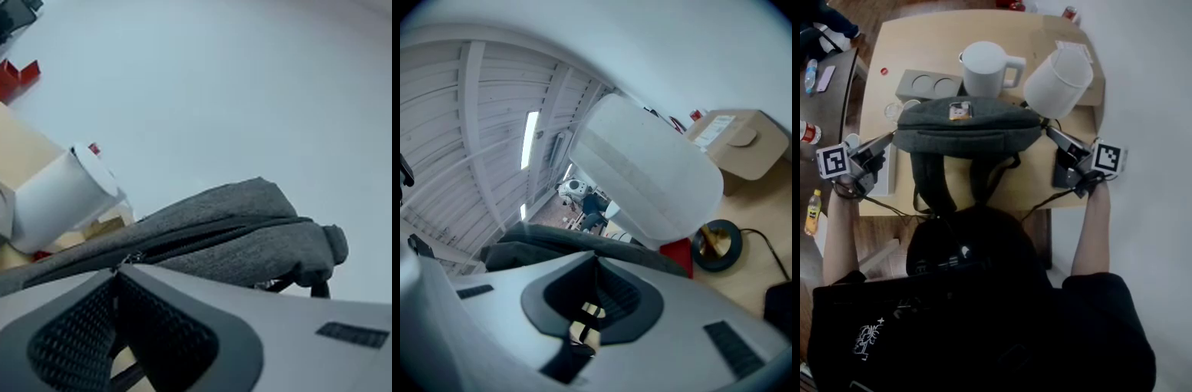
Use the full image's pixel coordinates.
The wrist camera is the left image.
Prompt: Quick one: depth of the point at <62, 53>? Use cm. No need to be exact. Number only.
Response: 130

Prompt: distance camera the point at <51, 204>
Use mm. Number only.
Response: 341

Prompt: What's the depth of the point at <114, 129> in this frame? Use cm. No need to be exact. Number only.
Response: 102

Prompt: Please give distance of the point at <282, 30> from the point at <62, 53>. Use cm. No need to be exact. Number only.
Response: 156

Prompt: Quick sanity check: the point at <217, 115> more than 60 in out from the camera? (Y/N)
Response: N.

